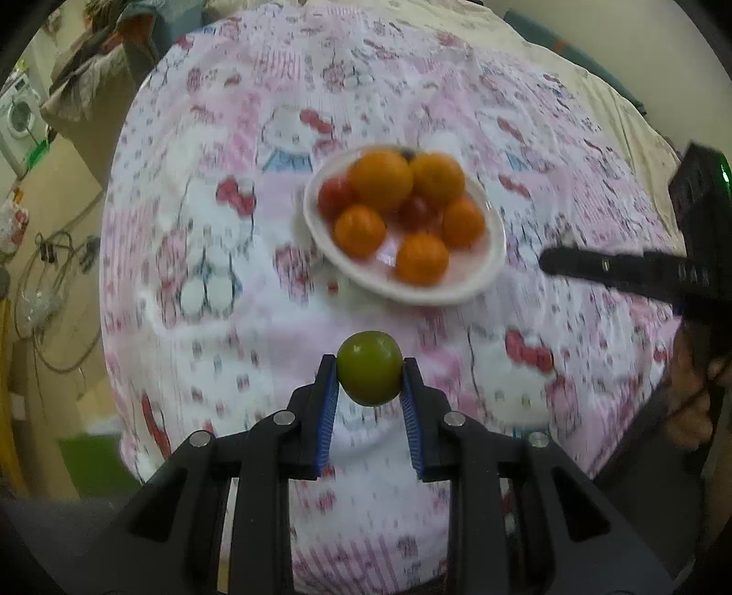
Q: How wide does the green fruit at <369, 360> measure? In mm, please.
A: 27 millimeters
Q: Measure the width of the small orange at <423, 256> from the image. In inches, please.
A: 1.6 inches
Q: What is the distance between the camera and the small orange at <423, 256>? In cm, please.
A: 22.0 centimeters
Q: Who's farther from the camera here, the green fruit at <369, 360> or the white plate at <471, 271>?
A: the white plate
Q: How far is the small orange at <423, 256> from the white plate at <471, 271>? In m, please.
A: 0.056 meters
